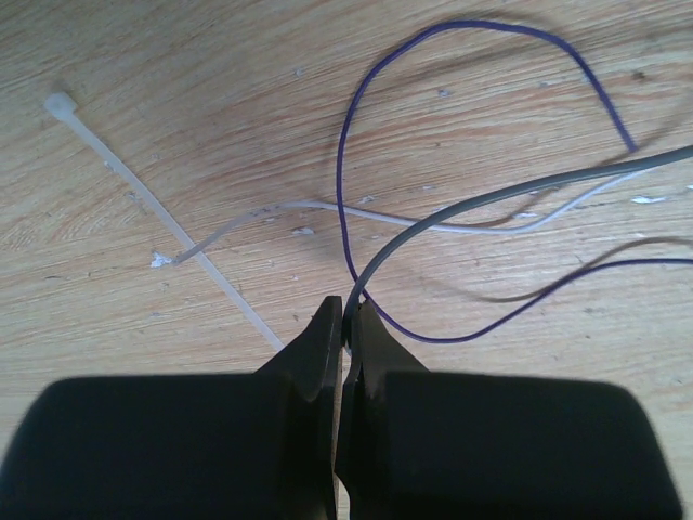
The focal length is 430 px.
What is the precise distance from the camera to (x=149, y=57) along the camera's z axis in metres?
0.14

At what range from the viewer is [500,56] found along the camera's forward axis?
0.397 ft

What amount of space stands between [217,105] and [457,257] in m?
0.10

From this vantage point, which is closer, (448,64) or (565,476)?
(565,476)

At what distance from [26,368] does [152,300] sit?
11.2 centimetres

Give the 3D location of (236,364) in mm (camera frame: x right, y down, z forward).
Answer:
(-54, 50, 206)

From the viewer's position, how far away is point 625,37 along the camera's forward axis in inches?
4.48

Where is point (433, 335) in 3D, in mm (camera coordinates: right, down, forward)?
(36, 31, 177)

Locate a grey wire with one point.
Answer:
(476,202)

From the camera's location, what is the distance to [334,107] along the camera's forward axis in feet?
0.45

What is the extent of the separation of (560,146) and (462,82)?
37mm

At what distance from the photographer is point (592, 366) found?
17.1 centimetres

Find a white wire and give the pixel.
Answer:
(326, 207)

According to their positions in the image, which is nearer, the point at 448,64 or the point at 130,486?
the point at 130,486

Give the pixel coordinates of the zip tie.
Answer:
[164,217]

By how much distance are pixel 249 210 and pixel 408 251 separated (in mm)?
62

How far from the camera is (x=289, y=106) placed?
13.8cm

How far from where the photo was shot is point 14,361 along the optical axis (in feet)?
0.78

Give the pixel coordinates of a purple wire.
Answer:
(340, 163)

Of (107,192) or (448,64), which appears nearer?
(448,64)

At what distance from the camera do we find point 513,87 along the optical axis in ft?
0.41
